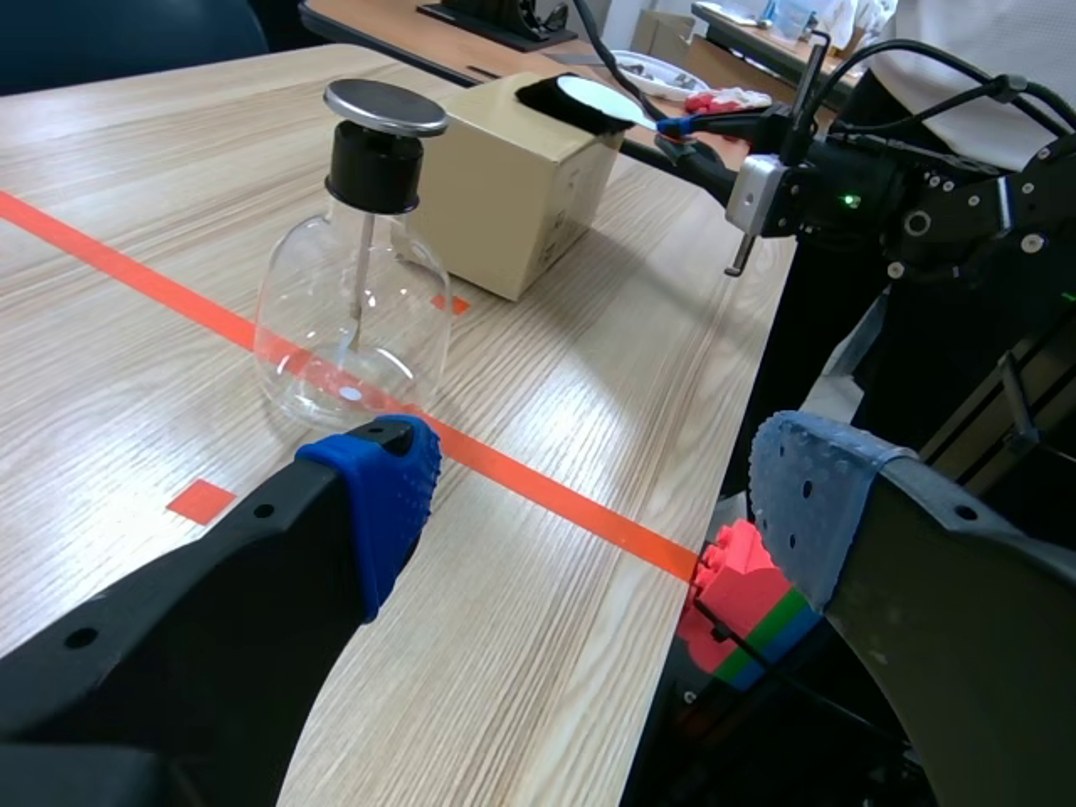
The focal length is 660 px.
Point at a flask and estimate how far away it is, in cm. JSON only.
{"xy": [350, 295], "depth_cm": 28.8}
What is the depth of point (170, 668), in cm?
6.9
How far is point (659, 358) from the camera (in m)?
0.46
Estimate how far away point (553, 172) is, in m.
0.40
